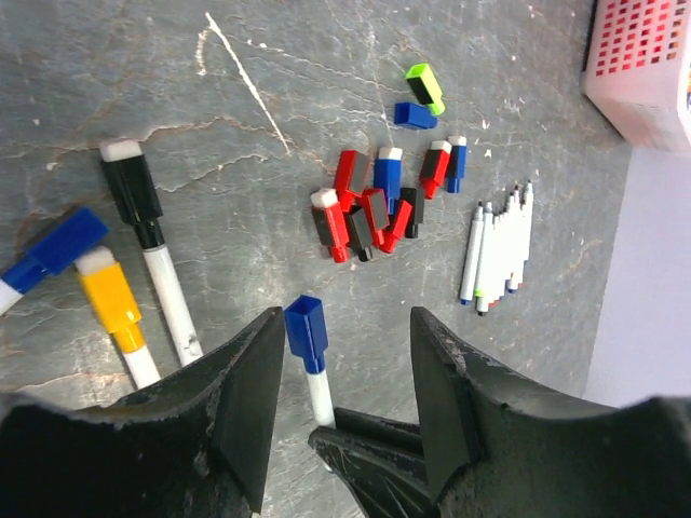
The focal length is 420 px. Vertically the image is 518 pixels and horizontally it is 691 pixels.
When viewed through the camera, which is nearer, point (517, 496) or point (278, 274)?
point (517, 496)

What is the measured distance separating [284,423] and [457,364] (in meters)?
0.173

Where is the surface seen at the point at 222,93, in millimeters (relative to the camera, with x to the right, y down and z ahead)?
(-56, -72, 182)

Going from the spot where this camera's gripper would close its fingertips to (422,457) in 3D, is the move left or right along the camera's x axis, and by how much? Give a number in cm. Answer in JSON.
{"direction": "right", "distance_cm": 3.2}

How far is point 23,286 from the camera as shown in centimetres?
13.4

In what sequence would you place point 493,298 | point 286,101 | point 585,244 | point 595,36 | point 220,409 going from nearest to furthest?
point 220,409 < point 286,101 < point 493,298 < point 595,36 < point 585,244

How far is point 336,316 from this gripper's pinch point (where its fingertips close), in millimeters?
106

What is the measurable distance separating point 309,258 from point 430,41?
0.170 metres

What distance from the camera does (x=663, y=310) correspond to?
69.9cm

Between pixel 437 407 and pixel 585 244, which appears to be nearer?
pixel 437 407

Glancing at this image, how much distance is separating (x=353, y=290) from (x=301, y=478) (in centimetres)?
11.8

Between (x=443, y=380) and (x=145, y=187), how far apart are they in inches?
4.96

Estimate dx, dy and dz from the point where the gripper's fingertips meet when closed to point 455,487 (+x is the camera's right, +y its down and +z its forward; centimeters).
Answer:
(2.3, 2.7, -6.6)

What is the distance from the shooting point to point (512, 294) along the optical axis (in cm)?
43.8

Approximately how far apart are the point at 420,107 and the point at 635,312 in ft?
2.199

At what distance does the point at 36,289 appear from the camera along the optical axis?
14.5 cm

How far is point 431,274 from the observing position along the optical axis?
0.322m

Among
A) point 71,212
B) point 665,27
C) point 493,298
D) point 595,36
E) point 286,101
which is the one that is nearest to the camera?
point 71,212

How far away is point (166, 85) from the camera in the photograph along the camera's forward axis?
0.542 ft

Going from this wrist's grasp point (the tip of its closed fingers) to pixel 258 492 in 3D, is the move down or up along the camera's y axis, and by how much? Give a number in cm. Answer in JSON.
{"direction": "down", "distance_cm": 3.9}

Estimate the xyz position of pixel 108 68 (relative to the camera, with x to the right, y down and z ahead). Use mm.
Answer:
(-88, -69, 150)

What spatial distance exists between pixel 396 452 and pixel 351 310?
0.327ft

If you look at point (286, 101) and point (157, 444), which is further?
point (286, 101)

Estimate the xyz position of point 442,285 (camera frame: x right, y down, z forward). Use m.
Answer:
(0.071, 0.021, 0.335)

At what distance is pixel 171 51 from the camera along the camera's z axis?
0.165 meters

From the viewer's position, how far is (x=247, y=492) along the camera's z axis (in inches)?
3.69

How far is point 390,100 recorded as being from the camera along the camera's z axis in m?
0.259
